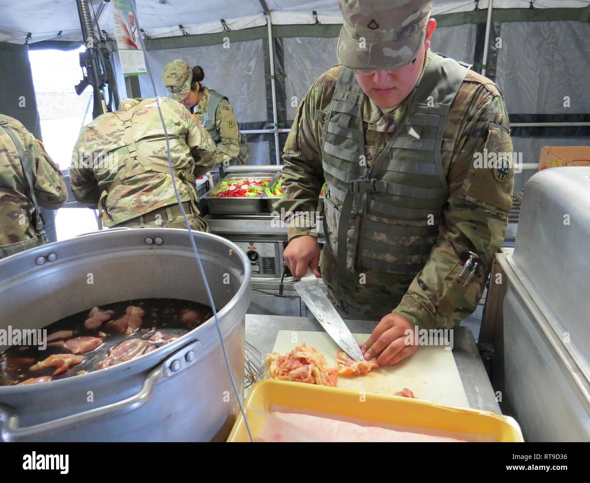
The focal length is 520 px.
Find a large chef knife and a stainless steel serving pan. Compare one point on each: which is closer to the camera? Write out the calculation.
Large chef knife: at (326, 315), depth ~ 113.5 cm
Stainless steel serving pan: at (235, 202), depth ~ 225.3 cm
Compare the depths: 113.5 < 225.3
Closer: large chef knife
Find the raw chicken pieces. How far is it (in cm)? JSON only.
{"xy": [301, 367], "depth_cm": 99.8}
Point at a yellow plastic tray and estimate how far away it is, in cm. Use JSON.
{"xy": [371, 410], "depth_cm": 84.2}
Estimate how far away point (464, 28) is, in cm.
326.3
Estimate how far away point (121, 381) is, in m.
0.587
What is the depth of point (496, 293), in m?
1.088
